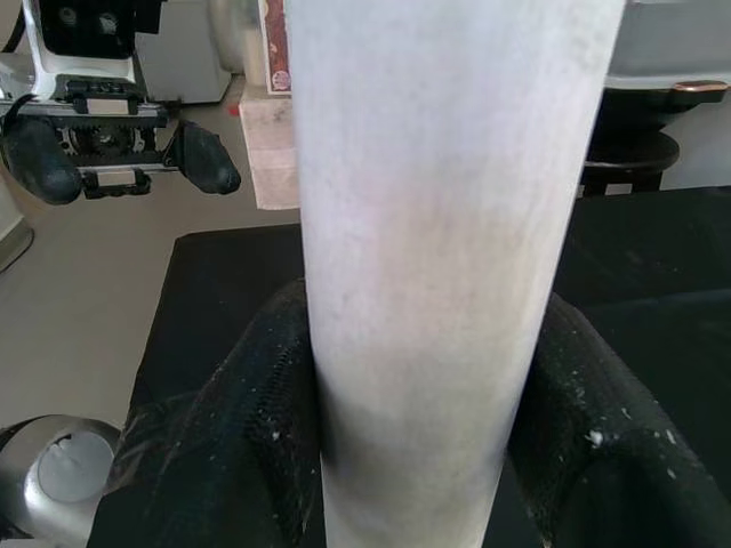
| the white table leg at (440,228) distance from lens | 5.3 cm. |
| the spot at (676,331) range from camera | 38.3 cm. |
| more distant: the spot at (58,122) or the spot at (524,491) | The spot at (58,122). |
